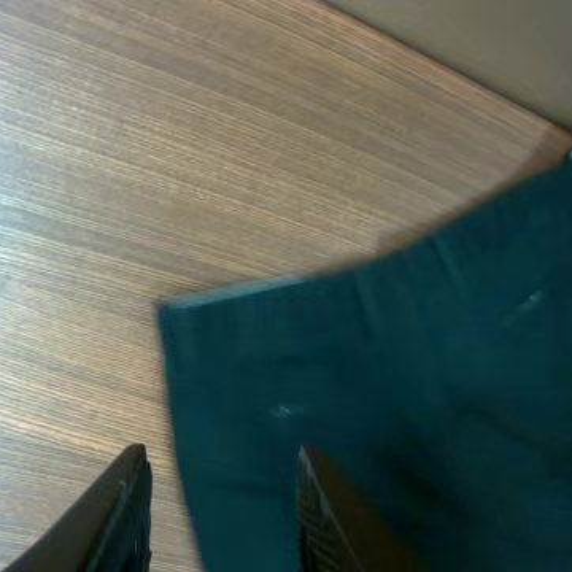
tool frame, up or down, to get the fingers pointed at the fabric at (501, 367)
Shift down.

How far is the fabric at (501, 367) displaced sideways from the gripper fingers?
It comes to 234 mm right.

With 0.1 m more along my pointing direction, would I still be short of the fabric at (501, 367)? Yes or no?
yes

